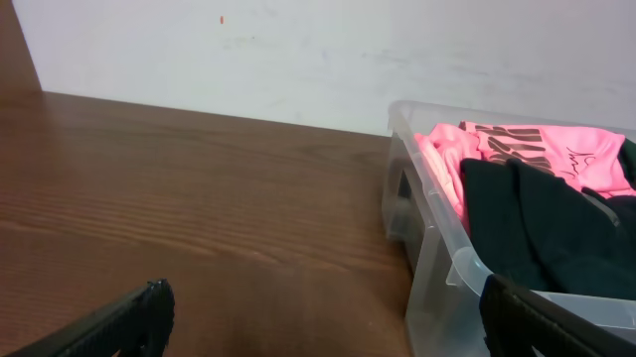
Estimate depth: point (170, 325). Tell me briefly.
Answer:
9.6 cm from the camera.
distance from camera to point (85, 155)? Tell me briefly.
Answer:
Approximately 44.9 cm.
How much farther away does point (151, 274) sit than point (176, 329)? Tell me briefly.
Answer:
By about 4.1 cm.
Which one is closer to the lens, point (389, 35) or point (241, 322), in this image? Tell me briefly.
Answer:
Going with point (241, 322).
